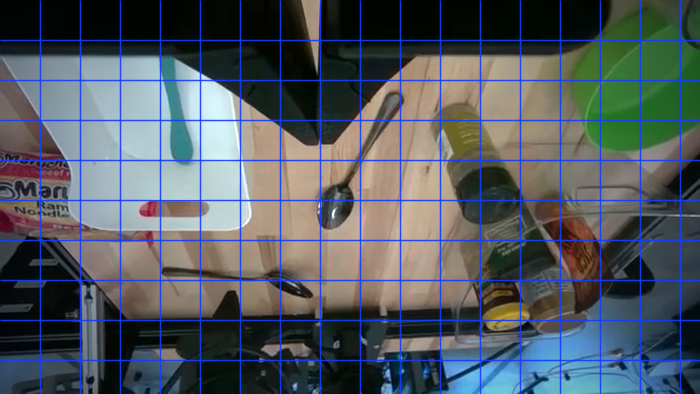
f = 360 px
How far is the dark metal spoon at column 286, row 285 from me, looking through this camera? 20 inches.
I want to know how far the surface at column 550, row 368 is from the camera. 148 inches.
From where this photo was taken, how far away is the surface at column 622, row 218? 18 inches.
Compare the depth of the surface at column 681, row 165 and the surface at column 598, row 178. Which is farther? The surface at column 681, row 165.
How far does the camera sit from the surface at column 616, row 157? 15 inches.
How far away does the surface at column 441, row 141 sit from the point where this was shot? 12 inches.
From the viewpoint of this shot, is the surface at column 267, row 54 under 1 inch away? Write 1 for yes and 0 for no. 0
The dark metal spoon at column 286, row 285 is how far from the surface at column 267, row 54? 19 inches.
